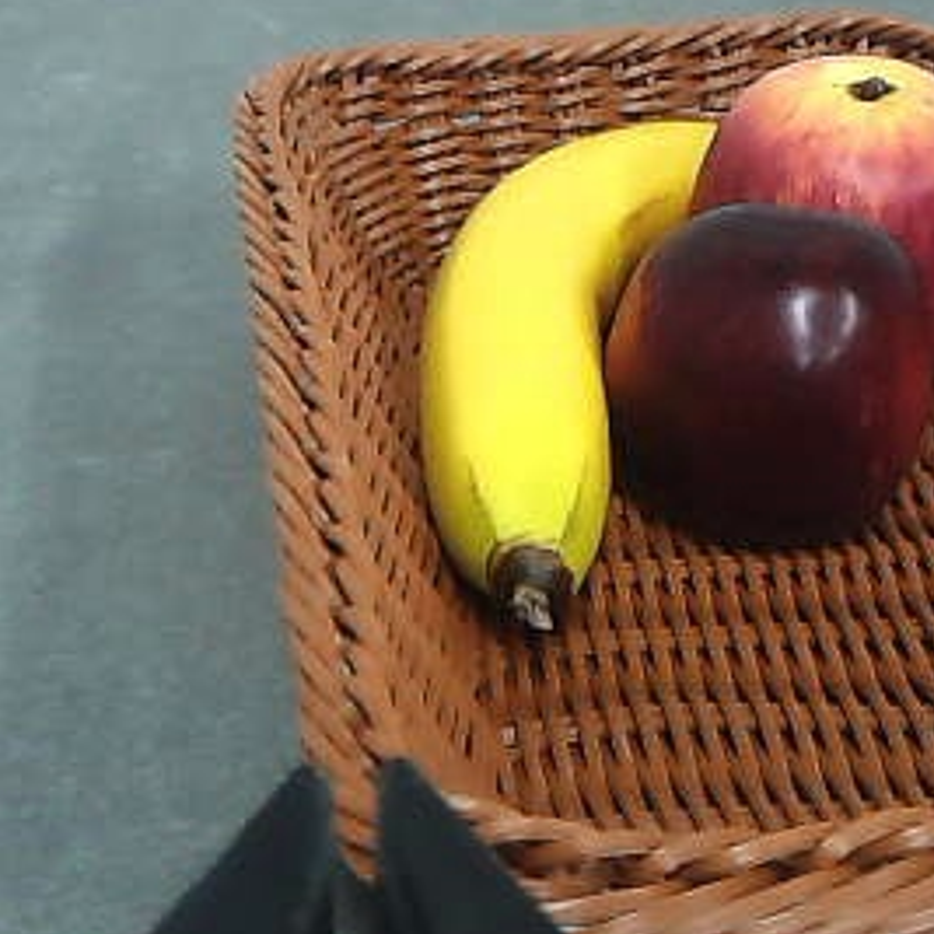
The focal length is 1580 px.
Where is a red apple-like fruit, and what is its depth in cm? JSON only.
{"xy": [767, 365], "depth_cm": 29.9}
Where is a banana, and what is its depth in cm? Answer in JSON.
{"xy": [550, 243], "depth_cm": 35.7}
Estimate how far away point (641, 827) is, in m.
0.268
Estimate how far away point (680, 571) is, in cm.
32.0
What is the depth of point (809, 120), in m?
0.348
